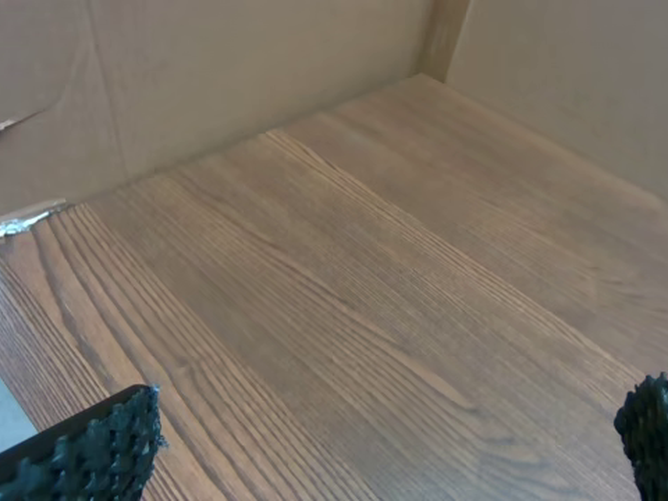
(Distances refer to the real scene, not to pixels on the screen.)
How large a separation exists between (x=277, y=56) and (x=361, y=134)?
0.540ft

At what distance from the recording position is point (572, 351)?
0.452 meters

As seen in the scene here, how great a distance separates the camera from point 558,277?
0.526 meters

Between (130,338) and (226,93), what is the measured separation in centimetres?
33.6

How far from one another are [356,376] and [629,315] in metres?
0.337

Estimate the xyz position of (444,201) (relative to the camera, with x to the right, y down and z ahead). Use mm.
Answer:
(152, -68, 609)

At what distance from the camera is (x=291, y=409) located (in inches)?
15.21

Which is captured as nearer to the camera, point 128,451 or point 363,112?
point 128,451

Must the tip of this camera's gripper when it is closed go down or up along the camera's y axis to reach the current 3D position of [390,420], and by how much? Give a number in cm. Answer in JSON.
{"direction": "down", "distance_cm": 11.3}

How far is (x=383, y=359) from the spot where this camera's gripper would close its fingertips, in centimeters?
34.3

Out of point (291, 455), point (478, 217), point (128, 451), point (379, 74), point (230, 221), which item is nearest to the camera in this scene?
point (128, 451)

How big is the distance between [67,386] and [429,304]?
0.335 m

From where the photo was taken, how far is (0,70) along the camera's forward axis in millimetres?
413

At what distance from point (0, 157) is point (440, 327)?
0.453 metres

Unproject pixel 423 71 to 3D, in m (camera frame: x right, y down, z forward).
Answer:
(0.181, -0.360, 0.894)

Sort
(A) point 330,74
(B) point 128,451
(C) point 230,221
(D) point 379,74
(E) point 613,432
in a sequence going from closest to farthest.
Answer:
(B) point 128,451, (E) point 613,432, (C) point 230,221, (A) point 330,74, (D) point 379,74

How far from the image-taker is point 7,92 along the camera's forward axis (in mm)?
426

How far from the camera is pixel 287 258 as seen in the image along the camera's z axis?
50.6 cm

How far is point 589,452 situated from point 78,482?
0.431 metres

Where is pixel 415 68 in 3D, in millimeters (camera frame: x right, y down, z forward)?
(164, -364, 893)

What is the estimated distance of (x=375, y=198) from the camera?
0.595 meters

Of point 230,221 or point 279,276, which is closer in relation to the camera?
point 279,276

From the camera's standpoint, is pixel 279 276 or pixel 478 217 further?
pixel 478 217

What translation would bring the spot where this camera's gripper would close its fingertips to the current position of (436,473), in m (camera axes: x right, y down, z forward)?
(0.074, 0.147, 0.262)

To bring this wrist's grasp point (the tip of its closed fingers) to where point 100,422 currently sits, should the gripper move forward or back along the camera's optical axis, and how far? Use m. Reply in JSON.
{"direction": "back", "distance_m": 0.021}

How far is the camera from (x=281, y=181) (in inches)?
23.64

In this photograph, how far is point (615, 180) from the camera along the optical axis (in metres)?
0.696
